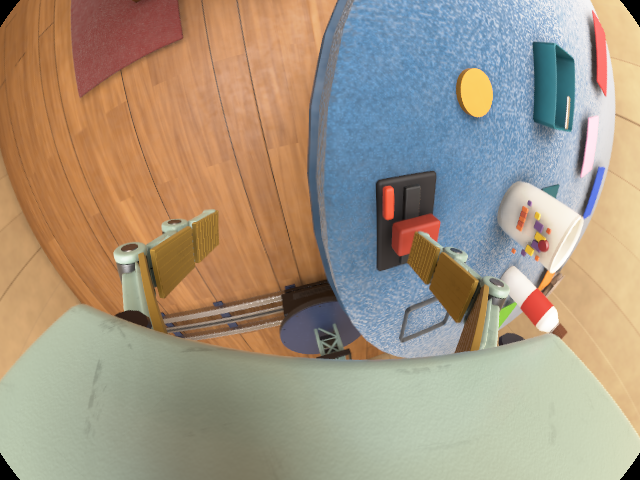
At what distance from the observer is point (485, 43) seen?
0.503 feet

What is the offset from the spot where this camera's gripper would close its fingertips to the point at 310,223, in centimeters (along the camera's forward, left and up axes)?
(89.1, 4.2, 7.5)

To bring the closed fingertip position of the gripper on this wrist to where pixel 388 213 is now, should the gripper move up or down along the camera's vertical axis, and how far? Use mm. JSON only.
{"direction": "up", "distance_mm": 25}

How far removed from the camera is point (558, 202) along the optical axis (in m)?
0.208

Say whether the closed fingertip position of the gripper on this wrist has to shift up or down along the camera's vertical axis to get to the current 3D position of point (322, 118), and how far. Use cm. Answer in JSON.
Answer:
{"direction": "up", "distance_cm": 12.0}

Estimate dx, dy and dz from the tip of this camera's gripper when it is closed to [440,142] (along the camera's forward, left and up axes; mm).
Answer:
(21, -139, 107)

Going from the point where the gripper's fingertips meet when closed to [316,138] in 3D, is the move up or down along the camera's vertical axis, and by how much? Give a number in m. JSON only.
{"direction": "up", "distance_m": 0.110}

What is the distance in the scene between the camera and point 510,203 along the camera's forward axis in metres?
0.274

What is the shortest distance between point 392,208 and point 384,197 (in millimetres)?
15

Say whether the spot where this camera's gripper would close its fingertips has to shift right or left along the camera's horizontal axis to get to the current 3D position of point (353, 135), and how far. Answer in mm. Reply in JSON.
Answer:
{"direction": "right", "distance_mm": 34}

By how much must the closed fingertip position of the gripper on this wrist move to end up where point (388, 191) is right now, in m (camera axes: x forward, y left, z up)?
(0.014, -0.069, 0.044)

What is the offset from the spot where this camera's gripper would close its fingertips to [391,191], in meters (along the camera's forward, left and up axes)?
(0.014, -0.072, 0.045)

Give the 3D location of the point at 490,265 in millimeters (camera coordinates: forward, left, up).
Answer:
(387, -352, -53)

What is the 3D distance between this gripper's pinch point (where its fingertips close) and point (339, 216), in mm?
58

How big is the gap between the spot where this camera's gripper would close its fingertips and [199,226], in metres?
0.097

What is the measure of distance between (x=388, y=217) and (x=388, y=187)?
1.27 inches

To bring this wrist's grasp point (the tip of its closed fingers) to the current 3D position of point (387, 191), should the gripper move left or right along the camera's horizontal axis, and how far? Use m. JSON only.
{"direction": "right", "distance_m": 0.068}

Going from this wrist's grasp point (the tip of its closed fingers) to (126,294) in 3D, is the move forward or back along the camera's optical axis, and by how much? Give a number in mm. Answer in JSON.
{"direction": "back", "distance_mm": 123}

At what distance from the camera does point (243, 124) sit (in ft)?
2.563
